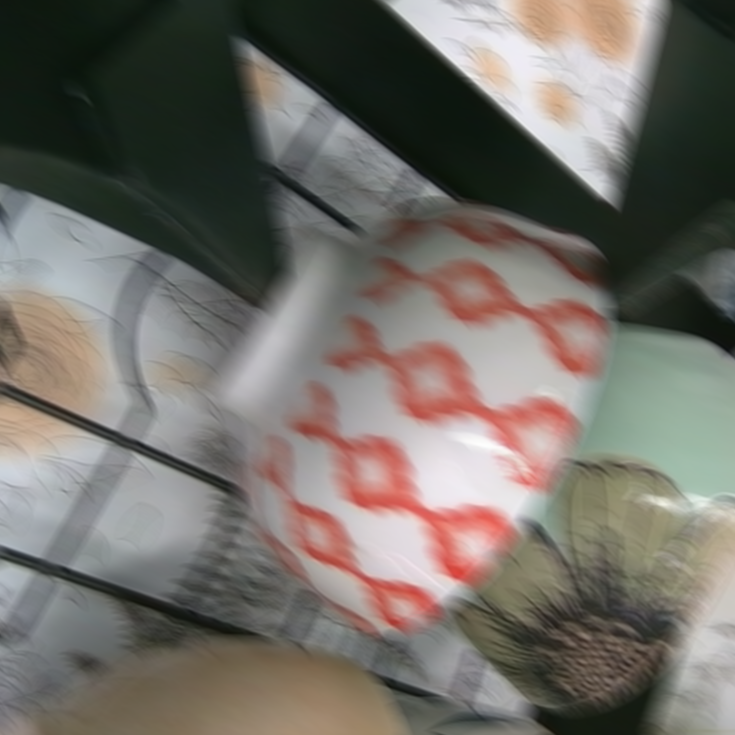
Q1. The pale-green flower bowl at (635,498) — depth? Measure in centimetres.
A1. Around 14.7 centimetres.

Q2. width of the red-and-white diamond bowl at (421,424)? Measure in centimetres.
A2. Around 6.7 centimetres.

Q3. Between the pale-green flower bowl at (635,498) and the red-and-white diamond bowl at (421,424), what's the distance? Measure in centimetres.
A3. Around 6.0 centimetres.

